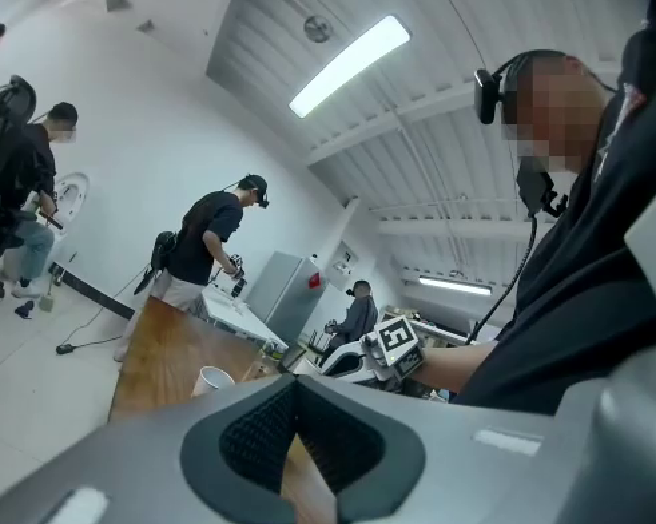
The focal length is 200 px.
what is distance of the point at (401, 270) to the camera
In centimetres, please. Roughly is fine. 429 cm.
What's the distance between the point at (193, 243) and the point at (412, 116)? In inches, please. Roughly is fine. 74 in.
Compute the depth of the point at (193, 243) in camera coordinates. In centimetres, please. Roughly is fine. 105 cm.
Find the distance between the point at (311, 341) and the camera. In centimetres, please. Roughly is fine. 226 cm.
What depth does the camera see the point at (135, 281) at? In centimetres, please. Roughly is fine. 140 cm.
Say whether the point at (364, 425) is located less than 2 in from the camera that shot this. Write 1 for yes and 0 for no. 0
